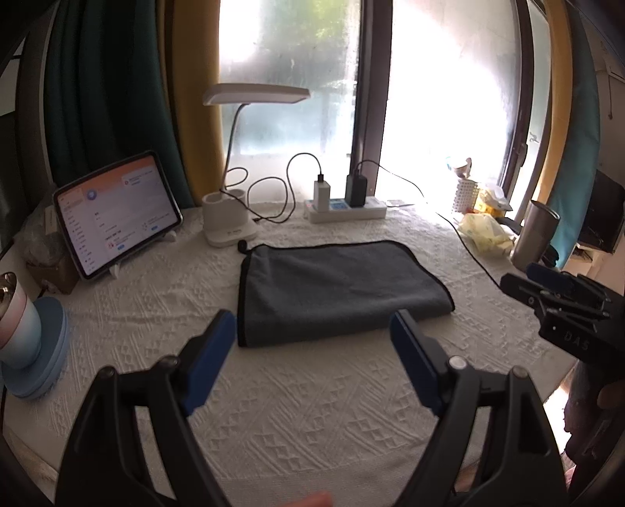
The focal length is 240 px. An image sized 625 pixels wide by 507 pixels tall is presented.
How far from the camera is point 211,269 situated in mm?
368

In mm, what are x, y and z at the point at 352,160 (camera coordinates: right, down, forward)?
(129, -282, 681)

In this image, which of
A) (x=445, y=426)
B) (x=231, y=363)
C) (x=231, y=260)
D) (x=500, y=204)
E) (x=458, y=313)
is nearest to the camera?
(x=445, y=426)

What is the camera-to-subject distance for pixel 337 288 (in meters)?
0.338

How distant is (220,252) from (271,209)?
0.602 feet

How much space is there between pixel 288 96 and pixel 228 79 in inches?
13.65

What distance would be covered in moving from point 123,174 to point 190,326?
32.8 cm

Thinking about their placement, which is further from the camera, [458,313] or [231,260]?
[231,260]

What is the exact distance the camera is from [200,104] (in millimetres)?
369

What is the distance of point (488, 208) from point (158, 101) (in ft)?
2.792

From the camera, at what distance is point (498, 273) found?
0.379 metres

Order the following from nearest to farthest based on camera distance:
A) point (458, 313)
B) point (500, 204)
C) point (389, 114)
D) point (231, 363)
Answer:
point (231, 363)
point (458, 313)
point (500, 204)
point (389, 114)

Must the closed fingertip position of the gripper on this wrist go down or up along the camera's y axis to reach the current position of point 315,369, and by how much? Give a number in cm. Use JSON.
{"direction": "down", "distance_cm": 9.2}

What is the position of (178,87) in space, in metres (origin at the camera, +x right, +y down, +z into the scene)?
(-0.257, -0.324, 0.332)

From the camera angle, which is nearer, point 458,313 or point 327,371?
point 327,371

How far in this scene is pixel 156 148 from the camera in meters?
0.391

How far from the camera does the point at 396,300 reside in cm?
30.1

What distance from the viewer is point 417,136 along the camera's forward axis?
0.657 metres

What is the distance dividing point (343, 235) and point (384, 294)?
7.12 inches

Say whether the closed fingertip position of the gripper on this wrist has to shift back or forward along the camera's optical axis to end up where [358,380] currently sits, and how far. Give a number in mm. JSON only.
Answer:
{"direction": "forward", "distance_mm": 101}

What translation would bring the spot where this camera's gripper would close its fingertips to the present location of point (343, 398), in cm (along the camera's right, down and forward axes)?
(3.4, 11.5, 8.3)

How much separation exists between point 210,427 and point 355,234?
0.419 m

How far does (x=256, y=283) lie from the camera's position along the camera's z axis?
322 millimetres

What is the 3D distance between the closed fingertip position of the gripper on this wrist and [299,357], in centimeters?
14.8

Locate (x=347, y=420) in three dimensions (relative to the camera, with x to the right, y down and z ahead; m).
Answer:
(0.036, 0.165, 0.193)

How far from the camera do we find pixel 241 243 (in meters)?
0.417
